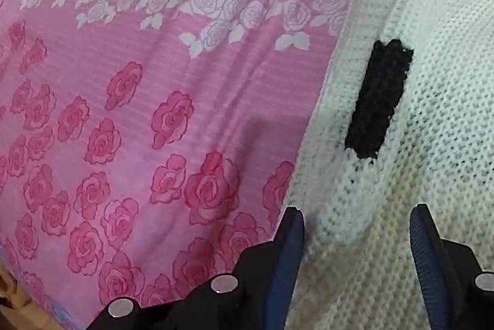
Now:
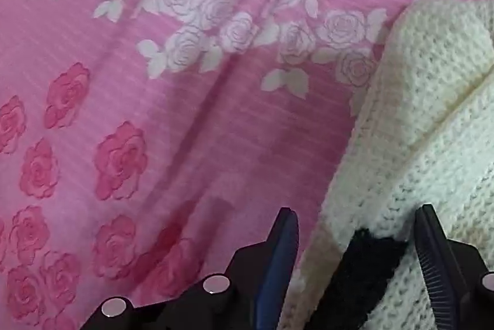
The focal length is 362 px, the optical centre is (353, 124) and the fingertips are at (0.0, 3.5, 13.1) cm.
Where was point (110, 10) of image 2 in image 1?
[153, 22]
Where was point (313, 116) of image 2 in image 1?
[316, 60]
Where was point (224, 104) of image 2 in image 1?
[248, 59]
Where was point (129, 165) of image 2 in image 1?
[179, 118]
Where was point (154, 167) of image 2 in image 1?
[199, 112]
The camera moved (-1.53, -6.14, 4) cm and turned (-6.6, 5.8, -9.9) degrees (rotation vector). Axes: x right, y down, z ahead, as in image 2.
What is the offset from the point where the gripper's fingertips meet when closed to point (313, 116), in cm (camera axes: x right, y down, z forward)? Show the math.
Same point in image 1: (316, 60)
Lens distortion: small
Corrected for the turn = (316, 60) rotated by (6.6, -5.8, 9.9) degrees = (293, 6)
Shift in y = 6 - 116 = -110 px
Pixels from centre = 6 - 124 = -118 px
Depth = (focal length × move down - pixels from centre × move ahead) / shift = (362 × (-6.14) - (-118) × 4) / (-110) = (-2222.68 - (-472)) / (-110) = -1750.68 / (-110) = 15.9 cm
Right of the camera = (x - centre x) × depth / focal length = (313 - 353) × 15.9 / 362 = -1.8 cm
Down from the camera = (y - centre y) × depth / focal length = (116 - 124) × 15.9 / 362 = -0.4 cm
From the fingertips = (right, down, depth) - fingertips = (-1.8, -0.4, 15.9) - (0.0, 3.5, 13.1) = (-1.8, -3.9, 2.8) cm
Would the fingertips close on that exact spot? no
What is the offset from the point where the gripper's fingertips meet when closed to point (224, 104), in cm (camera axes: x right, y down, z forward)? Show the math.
Same point in image 1: (248, 59)
Lens distortion: small
Corrected for the turn = (248, 59) rotated by (6.6, -5.8, 9.9) degrees = (221, -10)
Shift in y = -10 - 104 = -114 px
Pixels from centre = -10 - 124 = -134 px
Depth = (focal length × move down - pixels from centre × move ahead) / shift = (362 × (-6.14) - (-134) × 4) / (-114) = (-2222.68 - (-536)) / (-114) = -1686.68 / (-114) = 14.8 cm
Right of the camera ≈ -5.5 cm
Down from the camera ≈ -0.8 cm
From the fingertips = (right, down, depth) - fingertips = (-5.5, -0.8, 14.8) - (0.0, 3.5, 13.1) = (-5.5, -4.3, 1.7) cm
Would the fingertips close on that exact spot? no
